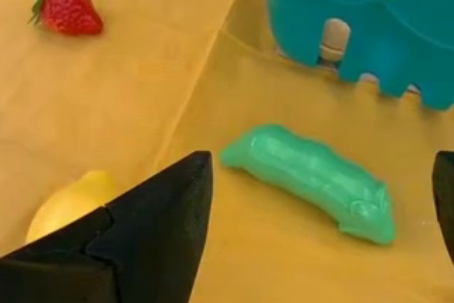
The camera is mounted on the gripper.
> What's the distance from the claw tips to the small strawberry at column 65, row 11, in inches? Answer in JSON.
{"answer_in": 8.4}
> What's the fingertip-to-target distance if the target is the green pea pod, in inches? Answer in JSON.
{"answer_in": 4.2}
